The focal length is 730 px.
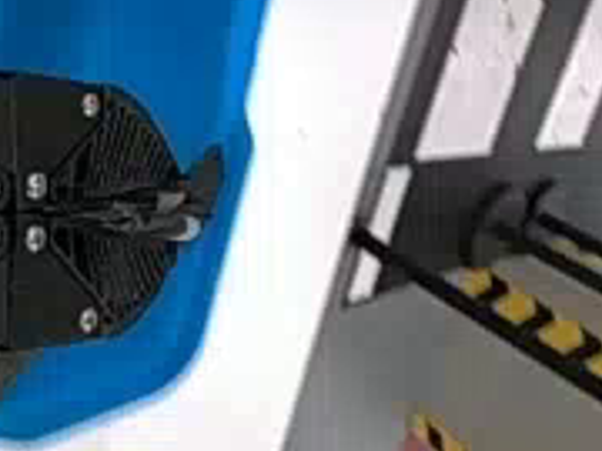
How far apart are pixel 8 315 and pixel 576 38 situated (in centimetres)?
244.3

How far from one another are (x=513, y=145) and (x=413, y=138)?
1.972 feet

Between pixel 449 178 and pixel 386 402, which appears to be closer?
pixel 449 178

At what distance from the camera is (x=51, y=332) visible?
0.163 m

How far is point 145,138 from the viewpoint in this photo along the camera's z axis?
0.591 feet

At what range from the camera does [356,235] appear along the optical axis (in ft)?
6.125

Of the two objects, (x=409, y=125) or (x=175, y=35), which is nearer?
(x=175, y=35)

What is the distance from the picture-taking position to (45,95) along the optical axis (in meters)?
0.157

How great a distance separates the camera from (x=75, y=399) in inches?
11.47

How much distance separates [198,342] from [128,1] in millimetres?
140

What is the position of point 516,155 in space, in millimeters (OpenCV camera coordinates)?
(738, -240, 2399)

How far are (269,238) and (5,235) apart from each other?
28.9 centimetres

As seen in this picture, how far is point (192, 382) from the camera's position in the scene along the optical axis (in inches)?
17.91

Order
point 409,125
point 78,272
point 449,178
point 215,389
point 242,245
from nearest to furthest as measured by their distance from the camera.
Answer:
point 78,272 < point 242,245 < point 215,389 < point 409,125 < point 449,178

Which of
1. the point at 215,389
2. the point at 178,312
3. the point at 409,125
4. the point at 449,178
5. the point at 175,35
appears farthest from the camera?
the point at 449,178

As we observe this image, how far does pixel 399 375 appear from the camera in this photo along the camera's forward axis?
254.0cm

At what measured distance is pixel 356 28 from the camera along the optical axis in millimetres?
404

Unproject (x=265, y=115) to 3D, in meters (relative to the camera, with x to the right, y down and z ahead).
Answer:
(-0.017, -0.059, 0.389)

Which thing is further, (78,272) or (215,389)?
(215,389)

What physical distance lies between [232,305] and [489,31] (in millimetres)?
1681

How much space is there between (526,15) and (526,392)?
4.175 ft

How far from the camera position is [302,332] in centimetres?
51.5

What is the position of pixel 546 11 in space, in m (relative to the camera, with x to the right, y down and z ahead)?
(0.737, -0.645, 2.080)
